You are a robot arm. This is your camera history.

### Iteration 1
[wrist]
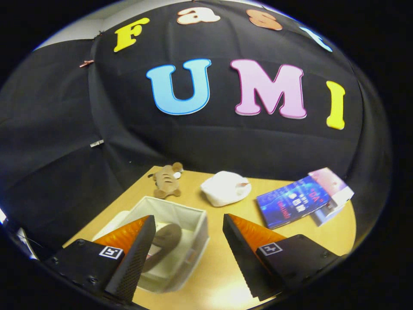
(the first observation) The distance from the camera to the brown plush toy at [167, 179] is 22.6 in.

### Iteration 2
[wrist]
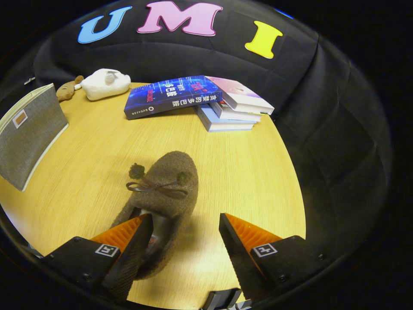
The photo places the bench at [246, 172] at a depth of 11.9 in.
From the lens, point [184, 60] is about 19.9 in away.
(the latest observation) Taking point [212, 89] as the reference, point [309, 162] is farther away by 11.8 in.

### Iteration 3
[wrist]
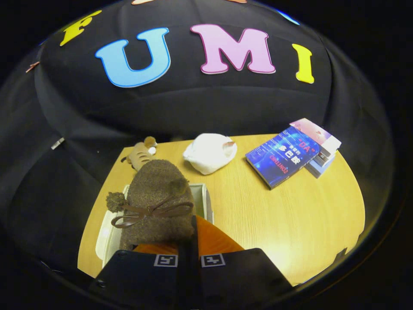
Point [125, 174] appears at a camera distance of 19.5 in.
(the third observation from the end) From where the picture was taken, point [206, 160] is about 29.9 in away.
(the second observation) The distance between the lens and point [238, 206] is 9.5 in.
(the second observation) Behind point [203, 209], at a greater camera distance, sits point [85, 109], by 3.9 in.
